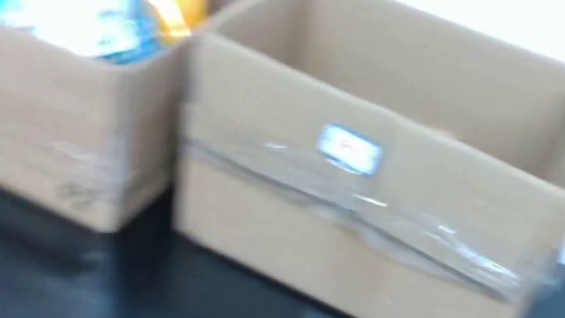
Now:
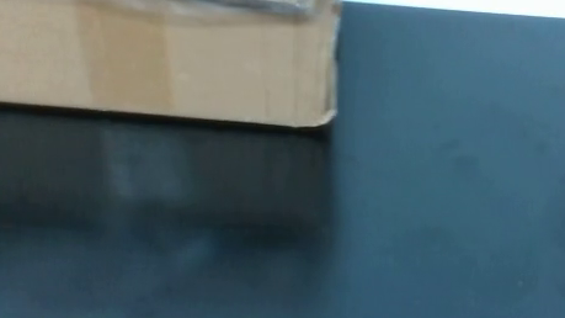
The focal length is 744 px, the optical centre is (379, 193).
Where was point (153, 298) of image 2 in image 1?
out of view
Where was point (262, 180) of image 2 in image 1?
out of view
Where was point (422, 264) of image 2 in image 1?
out of view
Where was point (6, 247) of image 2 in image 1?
out of view
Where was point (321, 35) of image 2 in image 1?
[511, 315]
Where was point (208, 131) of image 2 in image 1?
out of view
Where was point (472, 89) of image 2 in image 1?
out of view
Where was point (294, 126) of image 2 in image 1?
out of view
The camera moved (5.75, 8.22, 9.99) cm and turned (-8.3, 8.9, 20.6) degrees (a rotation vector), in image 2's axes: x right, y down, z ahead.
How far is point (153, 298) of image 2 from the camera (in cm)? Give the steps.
Same point in image 1: out of view, so can't triangulate
Estimated depth ~ 38.3 cm
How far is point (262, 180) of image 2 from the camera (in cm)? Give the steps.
Same point in image 1: out of view, so can't triangulate
Estimated depth ~ 46.3 cm
